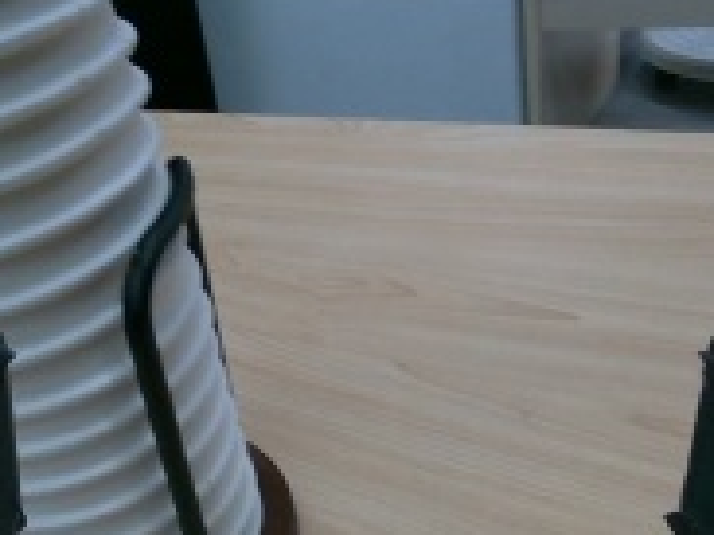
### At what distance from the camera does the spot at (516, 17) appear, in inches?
59.1

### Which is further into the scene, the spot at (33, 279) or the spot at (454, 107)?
spot at (454, 107)

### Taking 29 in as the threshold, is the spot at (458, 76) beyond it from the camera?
Yes

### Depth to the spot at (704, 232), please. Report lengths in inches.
15.5

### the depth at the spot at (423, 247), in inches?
16.5

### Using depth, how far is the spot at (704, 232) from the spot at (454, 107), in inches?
49.8

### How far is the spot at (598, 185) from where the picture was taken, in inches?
17.6

